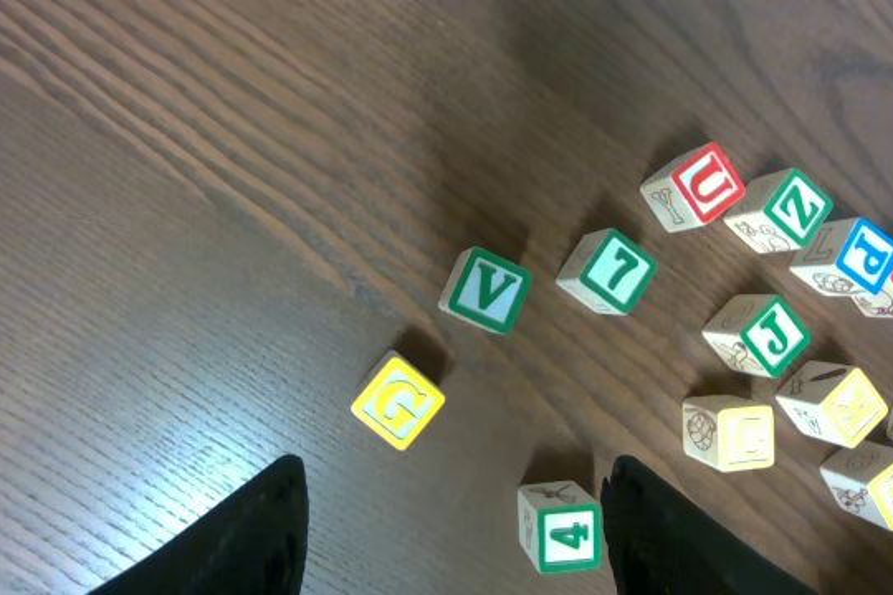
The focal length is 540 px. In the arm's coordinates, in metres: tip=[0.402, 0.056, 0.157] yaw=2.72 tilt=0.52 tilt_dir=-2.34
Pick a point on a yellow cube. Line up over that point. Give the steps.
Yellow cube: pixel (399, 404)
Spot straight below the gripper: (389, 386)
Gap right in the picture ≈ 0.005 m
Gap up in the picture ≈ -0.008 m
Picture right, in the arm's axes = (cos(yaw), sin(yaw)) = (cos(2.72), sin(2.72)) = (-0.912, 0.409)
Picture up, in the arm's axes = (-sin(yaw), cos(yaw)) = (-0.409, -0.912)
Move = gap right × picture right + gap up × picture up = 0.005 × (-0.912, 0.409) + (-0.008) × (-0.409, -0.912) = (-0.001, 0.009) m
Goal = tip + move = (0.402, 0.056) + (-0.001, 0.009) = (0.401, 0.065) m
Length of the move = √((-0.001)² + 0.009²) = 0.009 m
Lined up already (within 0.02 m)? 0.009 < 0.02, so yes
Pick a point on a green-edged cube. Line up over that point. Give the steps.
Green-edged cube: pixel (607, 271)
Spot straight below the gripper: (389, 386)
Gap right in the picture ≈ 0.098 m
Gap up in the picture ≈ 0.050 m
Picture right, in the arm's axes = (cos(yaw), sin(yaw)) = (cos(2.72), sin(2.72)) = (-0.912, 0.409)
Picture up, in the arm's axes = (-sin(yaw), cos(yaw)) = (-0.409, -0.912)
Move = gap right × picture right + gap up × picture up = 0.098 × (-0.912, 0.409) + 0.050 × (-0.409, -0.912) = (-0.110, -0.006) m
Goal = tip + move = (0.402, 0.056) + (-0.110, -0.006) = (0.292, 0.050) m
Length of the move = √((-0.110)² + (-0.006)²) = 0.110 m
Lined up already (within 0.02 m)? 0.110 ≥ 0.02, so no
